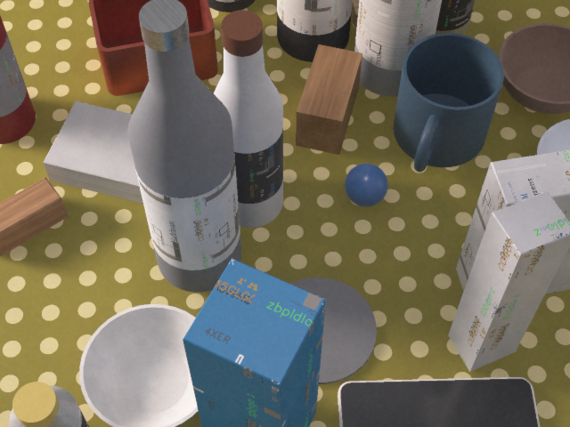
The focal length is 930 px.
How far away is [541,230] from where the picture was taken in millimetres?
619

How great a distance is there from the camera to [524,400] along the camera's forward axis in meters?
0.753

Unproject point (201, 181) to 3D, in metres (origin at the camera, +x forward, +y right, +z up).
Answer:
(0.675, -0.060, 0.024)

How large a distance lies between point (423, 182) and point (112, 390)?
343mm

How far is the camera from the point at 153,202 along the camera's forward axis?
70.7 centimetres

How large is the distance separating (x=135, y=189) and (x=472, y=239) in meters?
0.304

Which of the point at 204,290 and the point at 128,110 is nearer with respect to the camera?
the point at 204,290

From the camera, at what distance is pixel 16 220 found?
32.08 inches

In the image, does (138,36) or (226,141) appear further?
(138,36)

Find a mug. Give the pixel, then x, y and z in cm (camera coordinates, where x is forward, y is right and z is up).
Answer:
(451,84), at (91.4, 16.3, 12.7)

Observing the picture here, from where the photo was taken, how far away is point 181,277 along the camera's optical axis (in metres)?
0.796

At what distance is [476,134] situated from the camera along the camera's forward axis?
2.807ft

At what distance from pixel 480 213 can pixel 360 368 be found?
164mm

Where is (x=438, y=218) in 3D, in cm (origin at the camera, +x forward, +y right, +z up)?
(85.6, 14.1, -0.5)

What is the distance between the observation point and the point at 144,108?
0.643m

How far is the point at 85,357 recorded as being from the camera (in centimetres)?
74.7

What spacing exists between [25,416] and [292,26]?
0.469 m

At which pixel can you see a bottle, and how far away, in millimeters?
(183, 157), 652 millimeters

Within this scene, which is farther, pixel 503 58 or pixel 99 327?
pixel 503 58
